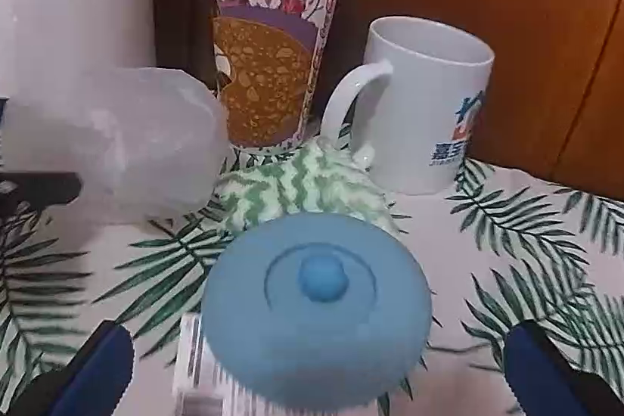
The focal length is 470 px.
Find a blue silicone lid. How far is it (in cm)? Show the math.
Location: (314, 303)
Opposite edges: (201, 312), (430, 312)
Span in pixels = 430 - 201 = 229 px
True span ~ 9.3 cm
Depth = focal length * true span / span in pixels = 470 * 9.3 / 229 = 19.1 cm
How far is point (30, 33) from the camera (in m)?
0.250
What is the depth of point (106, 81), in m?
0.221
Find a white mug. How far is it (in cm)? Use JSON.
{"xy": [419, 85], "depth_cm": 25.6}
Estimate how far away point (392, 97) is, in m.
0.265
